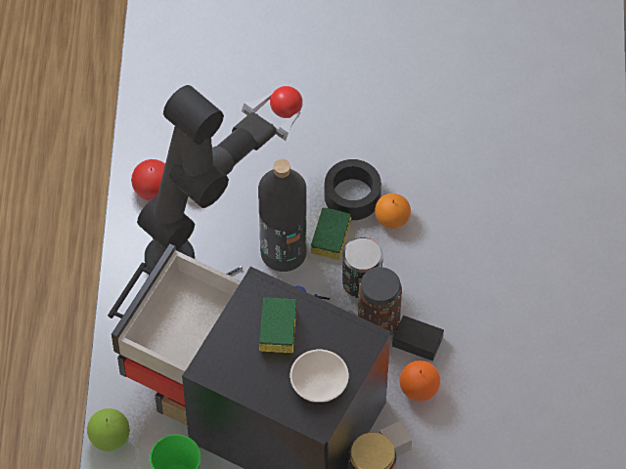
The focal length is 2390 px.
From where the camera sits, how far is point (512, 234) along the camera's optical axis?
455.5 cm

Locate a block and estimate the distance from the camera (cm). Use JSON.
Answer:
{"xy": [398, 437], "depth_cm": 429.6}

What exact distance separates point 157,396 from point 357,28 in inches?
36.88

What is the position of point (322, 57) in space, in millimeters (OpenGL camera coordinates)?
(18, 353, -4758)

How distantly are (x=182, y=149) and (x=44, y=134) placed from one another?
1278 millimetres

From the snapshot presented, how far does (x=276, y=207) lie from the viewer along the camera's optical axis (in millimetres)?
4312

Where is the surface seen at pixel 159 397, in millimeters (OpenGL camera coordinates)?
(-274, -292, -4291)

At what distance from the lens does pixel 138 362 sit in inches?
169.22

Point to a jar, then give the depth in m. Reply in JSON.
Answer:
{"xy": [380, 298], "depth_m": 4.325}

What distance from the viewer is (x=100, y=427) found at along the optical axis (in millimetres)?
4277

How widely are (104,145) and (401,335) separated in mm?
1248

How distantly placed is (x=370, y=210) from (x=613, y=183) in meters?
0.476

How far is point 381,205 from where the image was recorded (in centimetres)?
452.1

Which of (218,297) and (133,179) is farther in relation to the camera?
(133,179)

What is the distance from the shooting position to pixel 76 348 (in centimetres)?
515.4

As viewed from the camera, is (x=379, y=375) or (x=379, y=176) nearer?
(x=379, y=375)

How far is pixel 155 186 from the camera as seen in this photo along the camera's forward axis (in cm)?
453.4

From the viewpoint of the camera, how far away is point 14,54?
5535 millimetres
